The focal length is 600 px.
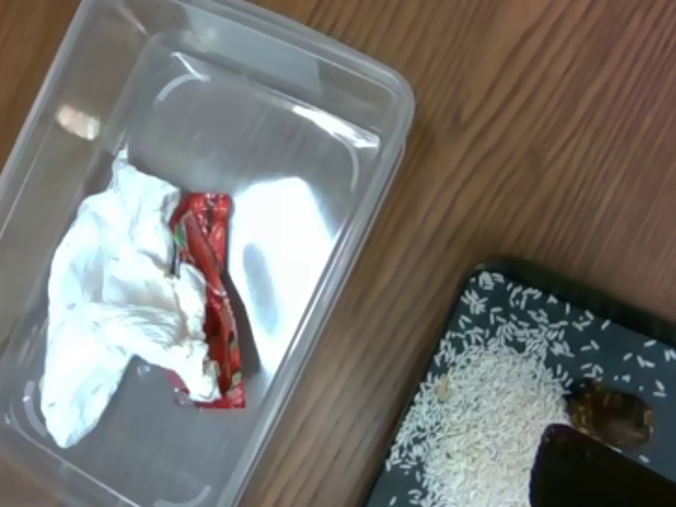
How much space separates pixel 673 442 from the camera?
0.378m

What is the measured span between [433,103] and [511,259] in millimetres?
108

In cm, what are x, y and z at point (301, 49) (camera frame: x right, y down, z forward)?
(-1.9, -10.2, 29.9)

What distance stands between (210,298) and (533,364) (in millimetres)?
197

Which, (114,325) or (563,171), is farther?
(563,171)

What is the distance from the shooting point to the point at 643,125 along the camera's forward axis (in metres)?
0.385

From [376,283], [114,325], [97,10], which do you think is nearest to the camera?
[97,10]

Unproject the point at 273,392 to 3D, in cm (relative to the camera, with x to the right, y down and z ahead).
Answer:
(-4.3, 9.0, 39.3)

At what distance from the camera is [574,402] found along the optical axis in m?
0.381

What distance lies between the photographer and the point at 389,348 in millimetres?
392

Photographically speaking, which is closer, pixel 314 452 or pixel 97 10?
pixel 97 10

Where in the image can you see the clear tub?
[25, 275]

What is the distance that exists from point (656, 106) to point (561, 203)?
77 mm

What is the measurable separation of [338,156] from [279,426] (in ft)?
0.587

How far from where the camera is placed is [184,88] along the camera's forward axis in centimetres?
39.7

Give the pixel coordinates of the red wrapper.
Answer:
(210, 294)

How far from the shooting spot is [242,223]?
1.298 feet

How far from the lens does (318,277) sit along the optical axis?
15.50 inches

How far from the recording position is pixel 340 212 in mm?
394
